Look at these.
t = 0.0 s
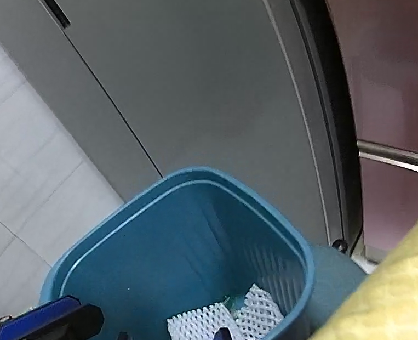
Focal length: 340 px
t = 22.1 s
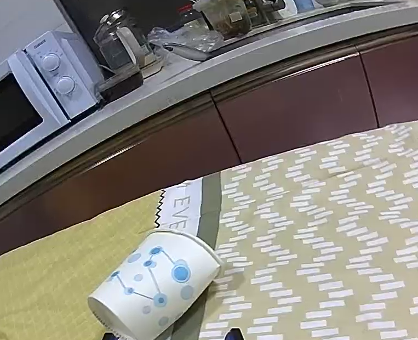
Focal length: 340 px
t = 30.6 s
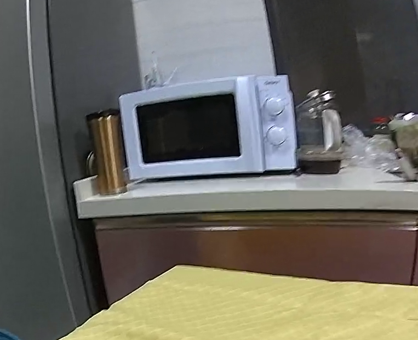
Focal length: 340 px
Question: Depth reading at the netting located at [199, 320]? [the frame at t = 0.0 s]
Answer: 34.8cm

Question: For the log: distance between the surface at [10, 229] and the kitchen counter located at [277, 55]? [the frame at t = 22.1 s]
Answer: 71.5cm

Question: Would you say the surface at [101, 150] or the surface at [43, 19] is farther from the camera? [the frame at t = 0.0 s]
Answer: the surface at [101, 150]

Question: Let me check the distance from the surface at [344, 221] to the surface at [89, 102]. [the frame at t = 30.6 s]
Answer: 69.7cm

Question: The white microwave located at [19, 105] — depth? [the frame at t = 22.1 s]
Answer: 79.3cm

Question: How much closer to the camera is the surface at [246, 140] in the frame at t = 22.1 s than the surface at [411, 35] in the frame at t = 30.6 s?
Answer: 46.8cm

